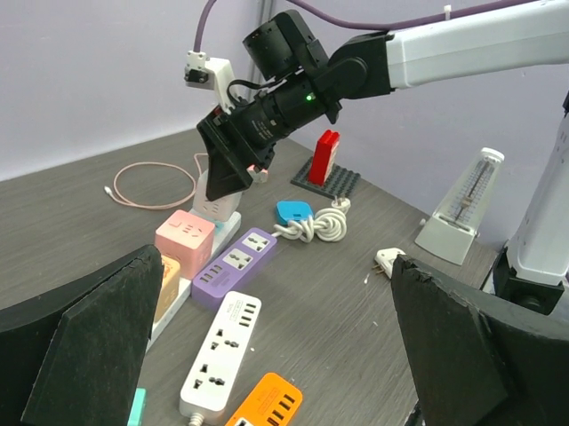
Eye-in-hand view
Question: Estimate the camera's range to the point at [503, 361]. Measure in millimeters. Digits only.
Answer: 75

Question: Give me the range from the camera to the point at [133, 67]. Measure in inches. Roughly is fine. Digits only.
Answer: 30

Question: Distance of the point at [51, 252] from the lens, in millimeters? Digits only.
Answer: 540

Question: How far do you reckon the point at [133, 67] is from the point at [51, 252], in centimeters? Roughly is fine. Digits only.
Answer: 41

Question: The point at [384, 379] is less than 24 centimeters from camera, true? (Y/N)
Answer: N

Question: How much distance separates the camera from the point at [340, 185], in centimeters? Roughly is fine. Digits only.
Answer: 84

